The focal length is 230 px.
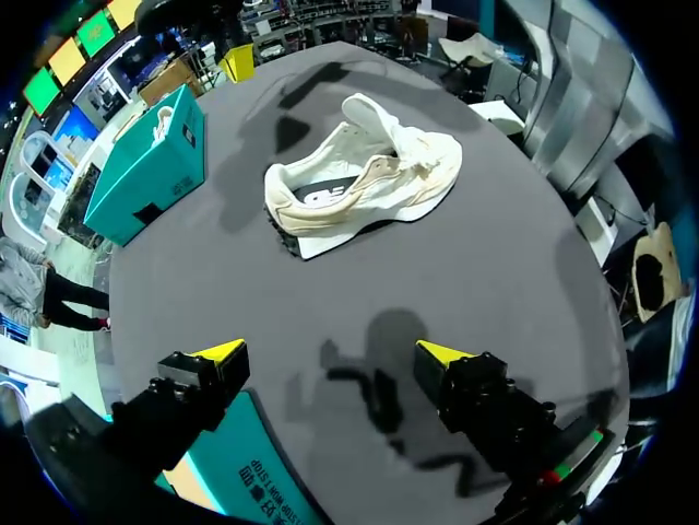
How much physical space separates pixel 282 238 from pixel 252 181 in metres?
0.157

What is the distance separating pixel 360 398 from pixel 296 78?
0.782 metres

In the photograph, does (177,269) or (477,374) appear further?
(177,269)

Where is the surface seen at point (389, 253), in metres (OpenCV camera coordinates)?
(0.061, -0.011, 0.292)

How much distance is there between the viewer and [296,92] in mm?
481

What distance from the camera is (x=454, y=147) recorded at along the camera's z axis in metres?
0.274

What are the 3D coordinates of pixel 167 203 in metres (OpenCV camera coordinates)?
(-0.372, -0.123, 0.380)

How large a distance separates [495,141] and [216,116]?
72.2 cm

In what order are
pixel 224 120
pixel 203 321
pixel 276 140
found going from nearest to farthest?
pixel 203 321
pixel 276 140
pixel 224 120

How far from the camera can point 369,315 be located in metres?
0.268

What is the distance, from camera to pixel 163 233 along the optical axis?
1.209 feet

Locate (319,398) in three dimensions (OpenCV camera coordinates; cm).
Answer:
(-2.6, 16.2, 23.9)

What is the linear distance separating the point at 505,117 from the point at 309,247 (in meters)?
1.028

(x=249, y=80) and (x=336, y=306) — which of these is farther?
(x=249, y=80)

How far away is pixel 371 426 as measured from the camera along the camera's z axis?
21.9cm

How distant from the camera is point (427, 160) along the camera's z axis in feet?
0.770

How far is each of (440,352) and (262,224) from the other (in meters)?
0.311

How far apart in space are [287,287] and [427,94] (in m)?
0.523

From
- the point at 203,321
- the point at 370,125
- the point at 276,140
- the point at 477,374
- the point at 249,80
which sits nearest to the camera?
the point at 477,374

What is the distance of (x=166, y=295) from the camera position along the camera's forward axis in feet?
1.038

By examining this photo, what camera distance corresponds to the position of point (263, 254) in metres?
0.316

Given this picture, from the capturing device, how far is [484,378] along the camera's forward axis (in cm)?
6.2

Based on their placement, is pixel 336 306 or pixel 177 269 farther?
pixel 177 269
